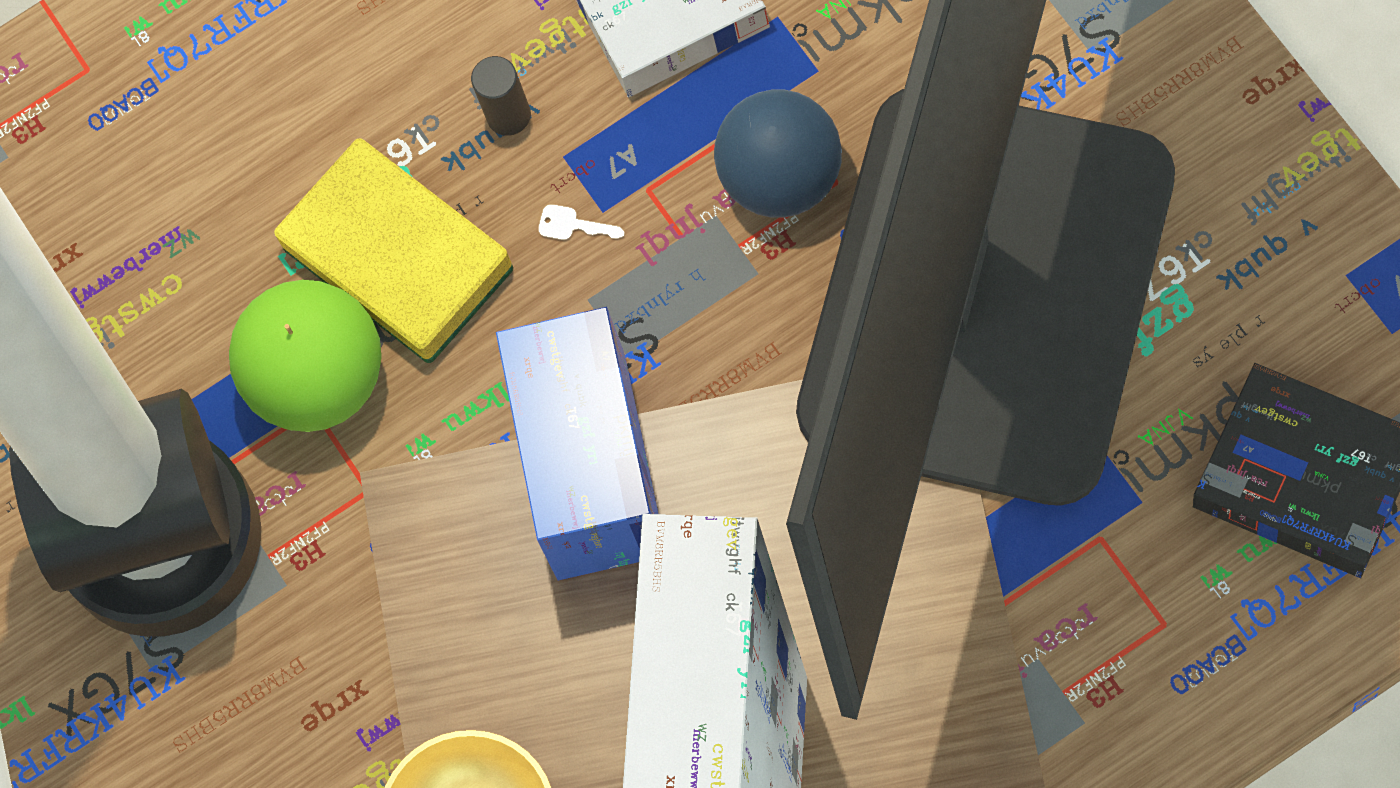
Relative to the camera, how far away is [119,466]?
1.892 metres

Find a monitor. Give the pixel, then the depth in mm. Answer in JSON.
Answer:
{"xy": [1010, 297], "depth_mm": 2043}

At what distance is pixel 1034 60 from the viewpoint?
6.891ft

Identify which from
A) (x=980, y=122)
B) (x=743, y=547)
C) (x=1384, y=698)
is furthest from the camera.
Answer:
(x=1384, y=698)

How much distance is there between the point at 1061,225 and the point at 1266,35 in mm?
164

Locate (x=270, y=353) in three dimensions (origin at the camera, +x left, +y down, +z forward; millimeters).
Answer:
(231, -22, 2012)

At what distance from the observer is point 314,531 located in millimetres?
2056

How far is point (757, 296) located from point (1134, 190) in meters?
0.215

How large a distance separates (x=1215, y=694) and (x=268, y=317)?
54.4 centimetres

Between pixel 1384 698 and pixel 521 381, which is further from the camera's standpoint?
pixel 1384 698

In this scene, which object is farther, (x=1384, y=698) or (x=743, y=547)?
(x=1384, y=698)

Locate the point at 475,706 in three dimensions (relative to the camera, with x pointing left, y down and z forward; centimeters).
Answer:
(12.1, 16.8, 201.1)

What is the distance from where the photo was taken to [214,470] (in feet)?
6.580

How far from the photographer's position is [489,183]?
2.111 meters

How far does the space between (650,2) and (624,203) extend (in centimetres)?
11.4

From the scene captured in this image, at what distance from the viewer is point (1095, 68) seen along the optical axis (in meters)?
2.095

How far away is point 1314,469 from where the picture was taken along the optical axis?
1.981 meters

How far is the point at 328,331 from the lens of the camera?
6.608 feet

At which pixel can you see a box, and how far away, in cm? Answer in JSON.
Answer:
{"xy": [578, 441], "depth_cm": 197.0}
